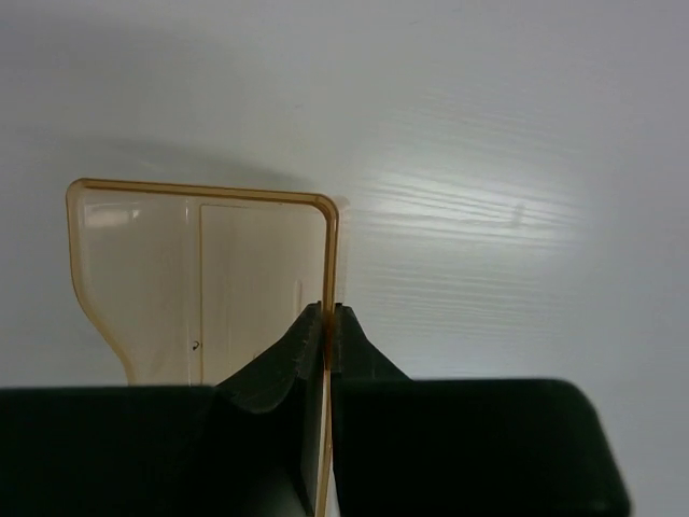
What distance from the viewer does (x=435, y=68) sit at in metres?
0.202

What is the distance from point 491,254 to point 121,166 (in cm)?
19.1

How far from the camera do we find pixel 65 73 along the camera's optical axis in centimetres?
18.5

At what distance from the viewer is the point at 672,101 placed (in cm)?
22.0

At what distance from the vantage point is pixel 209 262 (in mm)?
174

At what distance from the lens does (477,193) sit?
0.219 meters

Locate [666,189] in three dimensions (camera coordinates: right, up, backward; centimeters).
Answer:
(17.6, 3.9, -23.1)

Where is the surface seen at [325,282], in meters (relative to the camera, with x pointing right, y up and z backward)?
(-0.010, -0.010, -0.180)

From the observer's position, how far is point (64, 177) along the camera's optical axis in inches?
7.64

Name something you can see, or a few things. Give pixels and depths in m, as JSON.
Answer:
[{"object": "amber box", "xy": [194, 280], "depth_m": 0.177}]

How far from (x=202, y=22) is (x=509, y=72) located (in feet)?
0.481

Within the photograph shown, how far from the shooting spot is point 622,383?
0.847 feet

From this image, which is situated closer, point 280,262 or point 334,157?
point 280,262

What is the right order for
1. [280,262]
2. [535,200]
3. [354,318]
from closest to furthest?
[354,318] < [280,262] < [535,200]

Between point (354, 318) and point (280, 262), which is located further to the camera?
point (280, 262)

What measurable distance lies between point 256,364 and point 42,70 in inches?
7.16

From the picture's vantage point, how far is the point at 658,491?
0.282m

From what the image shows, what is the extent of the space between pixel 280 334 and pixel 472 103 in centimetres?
14.4
